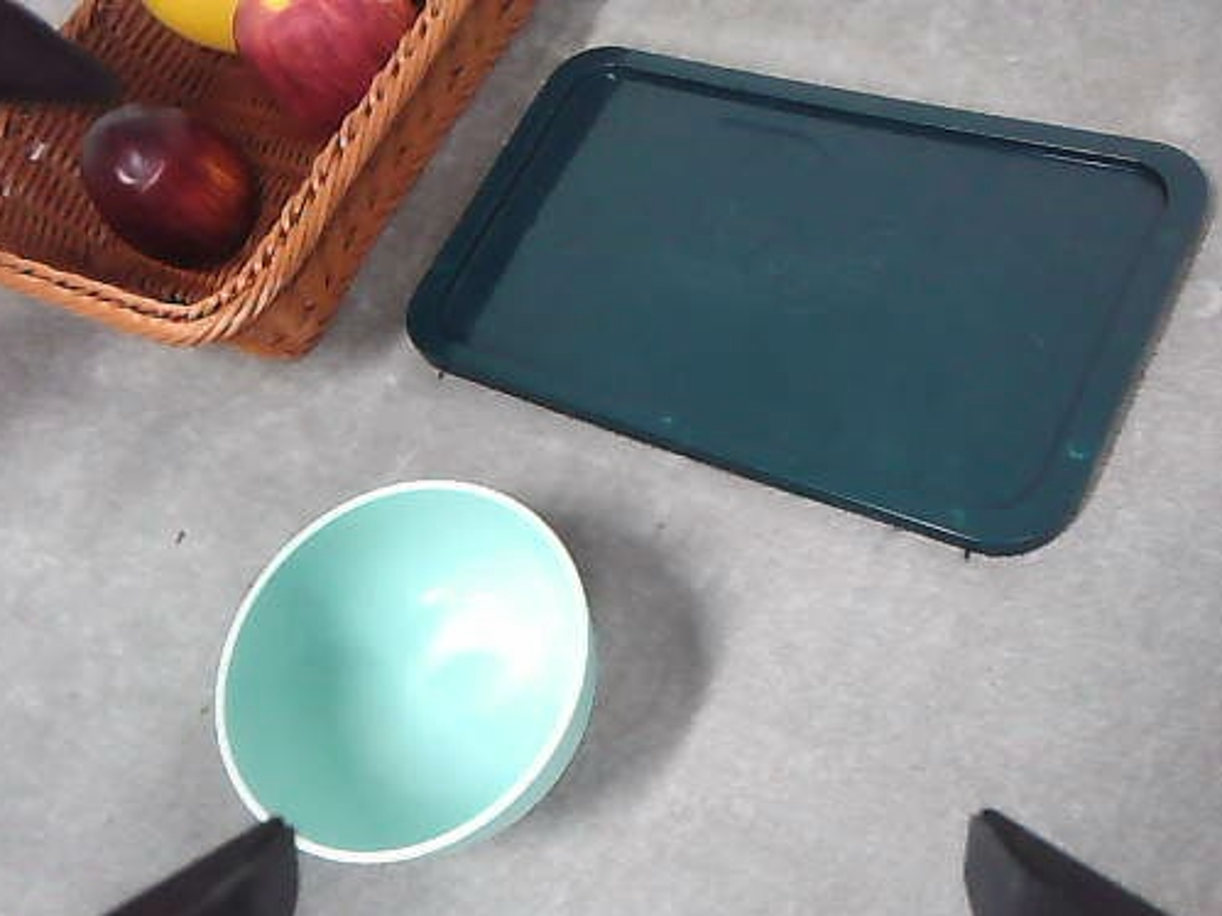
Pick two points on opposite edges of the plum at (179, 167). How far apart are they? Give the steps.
Actual size ≈ 5.9 cm
Edge pixels: (124, 242), (209, 128)
Size in pixels = √((209 - 124)² + (242 - 128)²) = 142 px
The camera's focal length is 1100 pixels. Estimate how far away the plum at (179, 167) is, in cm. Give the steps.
Distance from the camera = focal length · actual size / size in pixels = 1100 · 5.9 / 142 = 45.7 cm
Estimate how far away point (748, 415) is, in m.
0.39
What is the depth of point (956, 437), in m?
0.37
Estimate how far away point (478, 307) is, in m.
0.45
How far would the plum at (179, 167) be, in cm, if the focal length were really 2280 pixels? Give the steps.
Distance from the camera = focal length · actual size / size in pixels = 2280 · 5.9 / 142 = 94.7 cm
